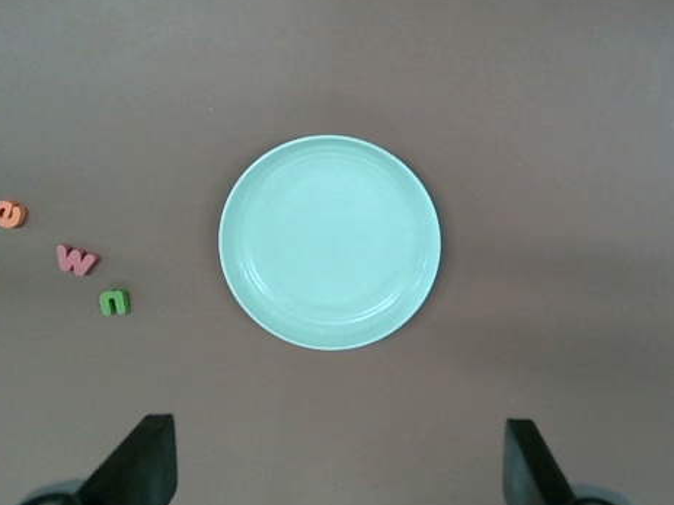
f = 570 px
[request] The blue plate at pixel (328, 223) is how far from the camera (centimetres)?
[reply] Depth: 52.4 centimetres.
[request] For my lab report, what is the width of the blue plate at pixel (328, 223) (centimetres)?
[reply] roughly 19.8 centimetres
